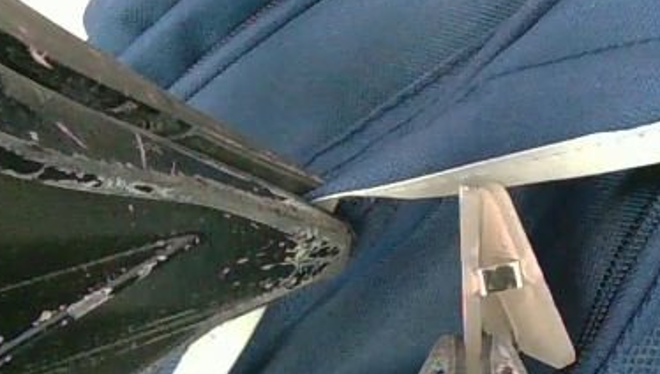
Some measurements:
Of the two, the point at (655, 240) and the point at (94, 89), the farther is the point at (655, 240).
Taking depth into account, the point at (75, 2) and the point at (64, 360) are 17.8 cm apart.
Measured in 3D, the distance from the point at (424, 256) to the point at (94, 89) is 8.2 cm.
